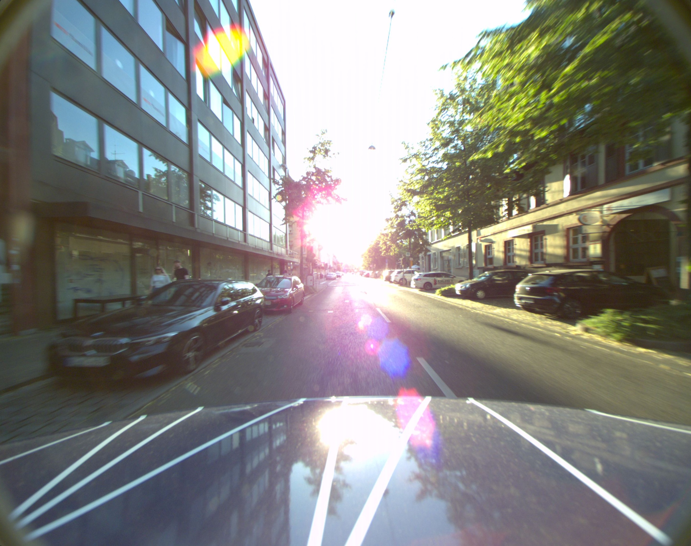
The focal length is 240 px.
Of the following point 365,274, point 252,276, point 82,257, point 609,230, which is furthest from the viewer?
point 365,274

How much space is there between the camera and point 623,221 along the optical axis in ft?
35.5

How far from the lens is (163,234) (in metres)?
8.26

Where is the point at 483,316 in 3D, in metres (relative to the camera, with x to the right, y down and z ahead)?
(5.08, 1.50, 9.05)

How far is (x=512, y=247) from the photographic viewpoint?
18.5m

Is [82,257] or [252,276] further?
[252,276]

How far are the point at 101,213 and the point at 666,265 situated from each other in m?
22.4

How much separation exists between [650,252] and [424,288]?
11.9 metres

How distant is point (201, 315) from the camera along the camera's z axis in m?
4.57

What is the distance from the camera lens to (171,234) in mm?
8602

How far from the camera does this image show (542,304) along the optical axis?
7.46 meters

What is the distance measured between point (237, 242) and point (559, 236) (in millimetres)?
19864

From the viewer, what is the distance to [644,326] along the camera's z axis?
510 cm

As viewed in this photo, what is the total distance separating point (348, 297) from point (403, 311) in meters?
6.24

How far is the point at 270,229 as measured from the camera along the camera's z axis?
23.8 metres

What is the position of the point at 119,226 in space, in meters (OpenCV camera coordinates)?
(-6.26, -1.35, 6.66)

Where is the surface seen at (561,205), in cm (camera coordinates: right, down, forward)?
(1230, -404, 1389)

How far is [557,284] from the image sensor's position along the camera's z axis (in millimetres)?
7295

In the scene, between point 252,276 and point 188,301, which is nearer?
point 188,301

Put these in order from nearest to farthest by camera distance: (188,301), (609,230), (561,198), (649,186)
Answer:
(188,301)
(649,186)
(609,230)
(561,198)

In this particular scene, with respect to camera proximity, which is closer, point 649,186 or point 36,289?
point 36,289

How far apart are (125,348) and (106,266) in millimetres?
6513

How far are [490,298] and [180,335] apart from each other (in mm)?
14165
